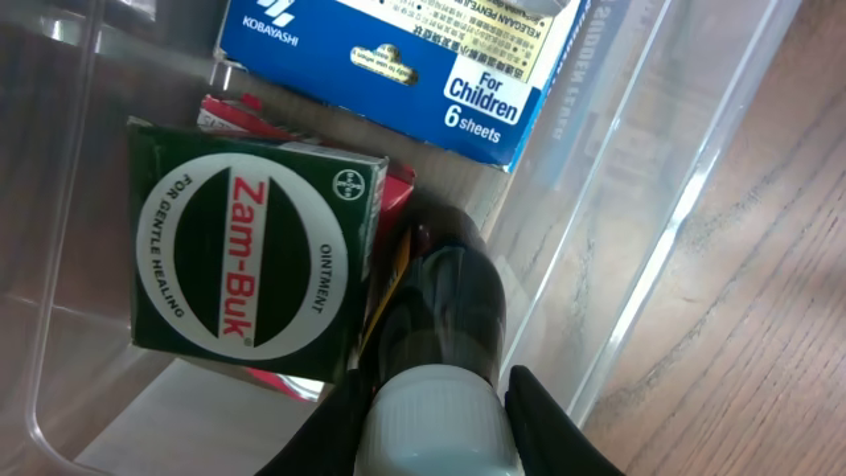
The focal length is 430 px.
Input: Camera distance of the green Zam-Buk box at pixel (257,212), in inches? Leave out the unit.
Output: 4.2
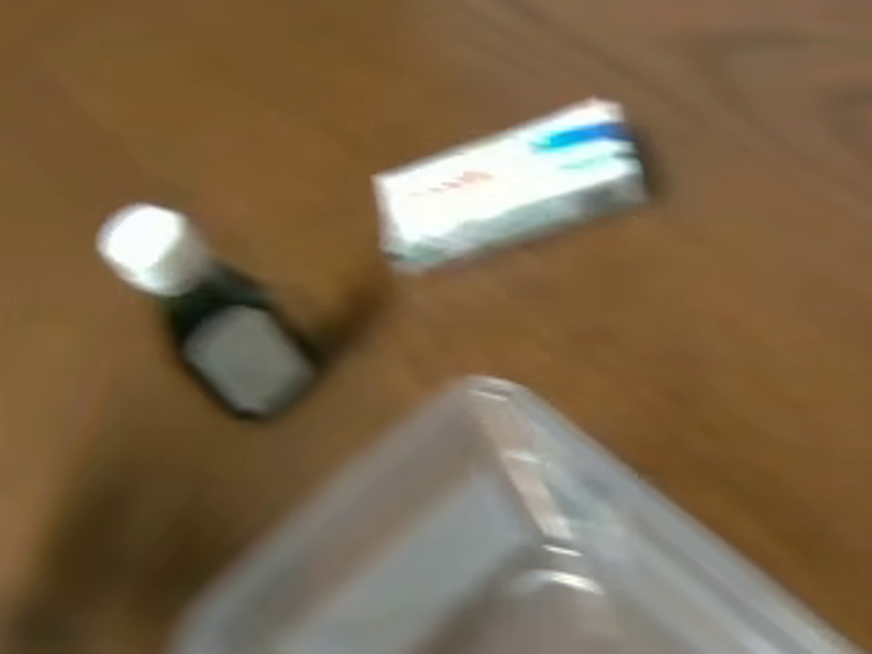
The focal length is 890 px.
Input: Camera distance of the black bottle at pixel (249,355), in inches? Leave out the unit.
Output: 15.8
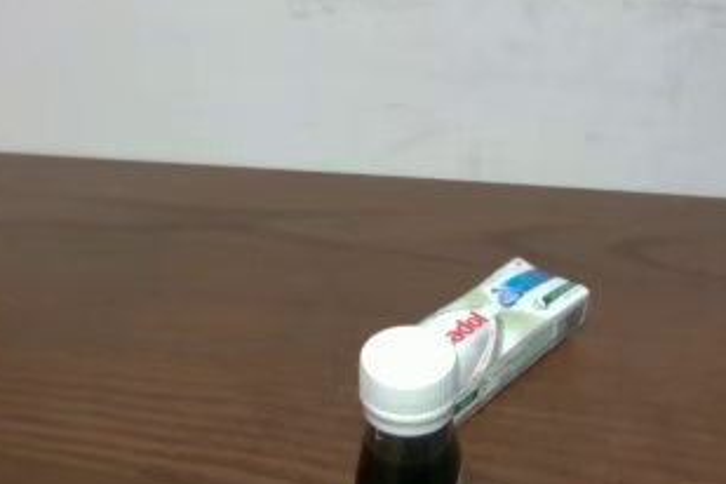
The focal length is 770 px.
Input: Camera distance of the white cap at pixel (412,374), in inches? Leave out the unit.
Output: 8.9
